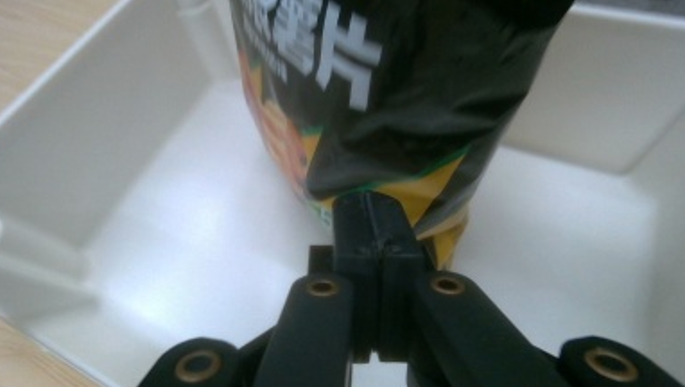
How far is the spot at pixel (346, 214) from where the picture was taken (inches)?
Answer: around 3.8 inches
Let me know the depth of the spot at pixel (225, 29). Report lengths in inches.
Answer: around 9.8 inches
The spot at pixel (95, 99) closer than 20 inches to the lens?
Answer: yes
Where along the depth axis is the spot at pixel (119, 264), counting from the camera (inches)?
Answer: around 8.4 inches
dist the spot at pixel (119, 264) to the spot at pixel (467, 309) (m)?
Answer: around 0.208 meters
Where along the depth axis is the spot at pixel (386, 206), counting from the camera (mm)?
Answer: around 100 millimeters
